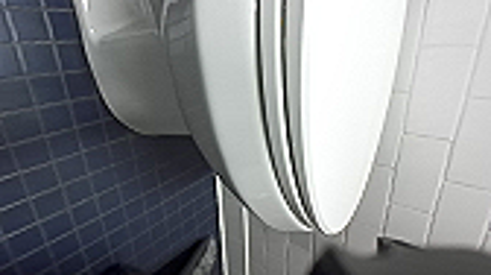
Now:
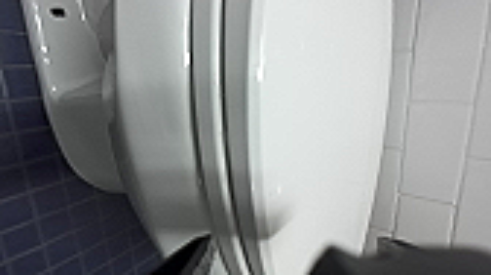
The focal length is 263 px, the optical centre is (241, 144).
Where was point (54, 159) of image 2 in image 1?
[94, 99]
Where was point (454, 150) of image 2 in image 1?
[455, 91]
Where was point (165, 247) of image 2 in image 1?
[223, 141]
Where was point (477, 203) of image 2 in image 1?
[471, 137]
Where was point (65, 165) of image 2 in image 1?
[104, 105]
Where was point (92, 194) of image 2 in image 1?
[126, 134]
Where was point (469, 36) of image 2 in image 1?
out of view
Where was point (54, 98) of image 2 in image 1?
[93, 39]
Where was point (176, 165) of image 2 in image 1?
[240, 69]
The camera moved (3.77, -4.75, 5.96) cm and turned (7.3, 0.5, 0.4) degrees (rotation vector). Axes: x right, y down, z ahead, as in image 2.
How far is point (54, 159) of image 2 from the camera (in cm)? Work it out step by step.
Match in image 1: (94, 99)
Lens distortion: small
Without the rotation = (94, 99) rotated by (-7.3, -0.5, -0.4) degrees = (93, 134)
Shift in x = 93 − 54 = 39 px
Pixels from centre = 93 − 241 = -148 px
Depth = (focal length × move right − pixels from centre × move ahead) ÷ shift = (263 × 3.77 − (-148) × 5.96) ÷ 39 = (991.51 − (-882.08)) ÷ 39 = 1873.59 ÷ 39 = 48.0 cm
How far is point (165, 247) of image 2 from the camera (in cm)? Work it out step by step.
Match in image 1: (223, 141)
Lens distortion: small
Without the rotation = (223, 141) rotated by (-7.3, -0.5, -0.4) degrees = (221, 175)
Shift in y = 175 − 247 = -72 px
Pixels from centre = 175 − 144 = 31 px
Depth = (focal length × move down − pixels from centre × move ahead) ÷ shift = (263 × (-4.75) − 31 × 5.96) ÷ (-72) = (-1249.25 − 184.76) ÷ (-72) = -1434.01 ÷ (-72) = 19.9 cm
